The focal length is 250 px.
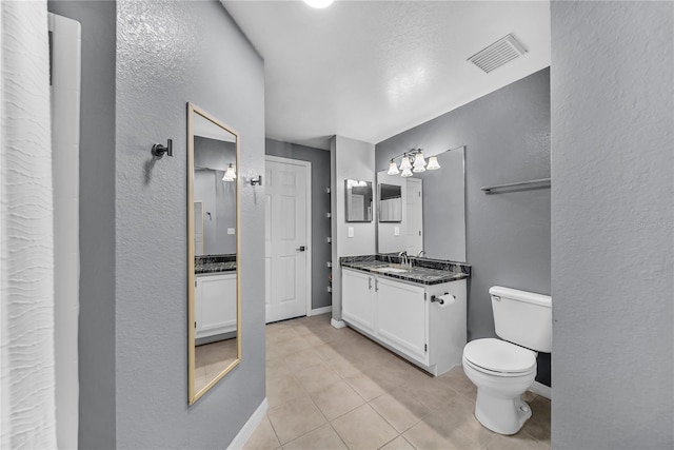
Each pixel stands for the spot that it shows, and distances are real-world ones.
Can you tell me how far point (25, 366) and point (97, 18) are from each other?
921mm

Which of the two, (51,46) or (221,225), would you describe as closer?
(51,46)

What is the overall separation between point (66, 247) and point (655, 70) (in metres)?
1.55

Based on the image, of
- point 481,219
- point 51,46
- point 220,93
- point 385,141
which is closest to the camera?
point 51,46

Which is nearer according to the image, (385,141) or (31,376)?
(31,376)

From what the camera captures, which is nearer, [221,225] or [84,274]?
[84,274]

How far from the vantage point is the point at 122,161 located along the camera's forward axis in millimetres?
772

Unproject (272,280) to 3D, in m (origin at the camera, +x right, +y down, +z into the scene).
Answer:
(-0.86, 0.74, 3.33)

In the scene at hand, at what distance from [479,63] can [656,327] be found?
1.83 meters

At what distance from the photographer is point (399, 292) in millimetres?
2338

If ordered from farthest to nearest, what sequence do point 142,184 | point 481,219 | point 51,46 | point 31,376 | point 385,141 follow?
1. point 385,141
2. point 481,219
3. point 142,184
4. point 51,46
5. point 31,376

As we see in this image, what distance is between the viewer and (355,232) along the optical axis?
129 inches

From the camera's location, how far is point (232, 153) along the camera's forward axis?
1.37m

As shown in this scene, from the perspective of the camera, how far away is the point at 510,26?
1448mm

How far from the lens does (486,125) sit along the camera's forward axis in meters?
2.20

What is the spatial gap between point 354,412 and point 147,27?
2258mm

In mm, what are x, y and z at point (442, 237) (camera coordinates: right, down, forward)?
(1090, 130, 2580)

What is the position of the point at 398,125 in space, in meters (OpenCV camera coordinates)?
(0.71, -1.14, 2.89)

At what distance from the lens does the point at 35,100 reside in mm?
363

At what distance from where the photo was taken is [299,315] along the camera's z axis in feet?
11.6

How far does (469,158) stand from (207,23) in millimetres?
2205

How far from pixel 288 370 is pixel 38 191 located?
2.28 metres

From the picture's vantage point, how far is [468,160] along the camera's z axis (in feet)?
7.72
